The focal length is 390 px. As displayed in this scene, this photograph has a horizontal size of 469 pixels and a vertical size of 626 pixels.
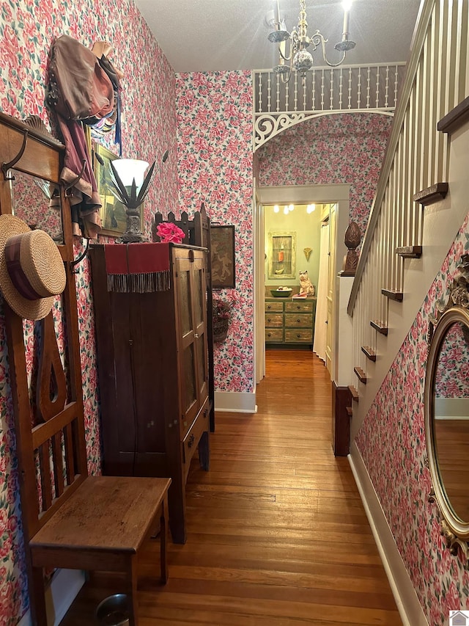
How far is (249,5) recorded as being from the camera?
2.75m

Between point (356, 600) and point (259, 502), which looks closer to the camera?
point (356, 600)

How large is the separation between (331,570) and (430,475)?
35.8 inches

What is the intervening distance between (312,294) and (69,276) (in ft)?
17.9

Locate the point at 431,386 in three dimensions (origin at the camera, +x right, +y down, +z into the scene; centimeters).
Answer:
(71, 27, 143)

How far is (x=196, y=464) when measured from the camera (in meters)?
3.03

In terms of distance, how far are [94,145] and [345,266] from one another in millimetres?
1917

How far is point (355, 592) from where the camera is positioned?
183 cm

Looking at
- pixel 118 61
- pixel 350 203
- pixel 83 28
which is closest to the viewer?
pixel 83 28

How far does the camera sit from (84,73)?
1722 millimetres

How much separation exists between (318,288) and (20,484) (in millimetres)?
5371

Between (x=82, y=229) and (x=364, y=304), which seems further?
(x=364, y=304)

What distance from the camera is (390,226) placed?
6.80 feet

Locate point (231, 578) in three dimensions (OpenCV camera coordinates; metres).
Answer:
(-0.02, 1.29, 1.92)

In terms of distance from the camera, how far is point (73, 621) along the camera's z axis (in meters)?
1.71

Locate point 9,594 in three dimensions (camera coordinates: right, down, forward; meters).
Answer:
(-0.80, 1.00, 1.41)

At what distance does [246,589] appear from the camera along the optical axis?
186 cm

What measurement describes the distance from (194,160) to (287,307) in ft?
10.9

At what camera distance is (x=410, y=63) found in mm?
1673

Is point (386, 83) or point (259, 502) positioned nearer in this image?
point (259, 502)

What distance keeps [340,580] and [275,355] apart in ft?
14.6

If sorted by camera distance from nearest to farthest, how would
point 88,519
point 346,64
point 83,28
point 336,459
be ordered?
point 88,519
point 83,28
point 336,459
point 346,64

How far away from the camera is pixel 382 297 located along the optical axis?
7.22 feet
